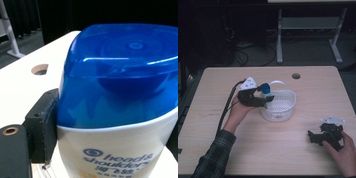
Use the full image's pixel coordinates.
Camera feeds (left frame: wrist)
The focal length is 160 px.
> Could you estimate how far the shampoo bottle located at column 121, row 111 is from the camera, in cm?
6.2
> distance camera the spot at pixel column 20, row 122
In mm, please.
263
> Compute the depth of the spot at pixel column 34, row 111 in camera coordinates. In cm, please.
7.4
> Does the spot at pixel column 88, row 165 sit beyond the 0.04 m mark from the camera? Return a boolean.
true
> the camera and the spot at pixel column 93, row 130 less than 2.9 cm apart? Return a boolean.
false
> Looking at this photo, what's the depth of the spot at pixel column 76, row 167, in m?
0.084
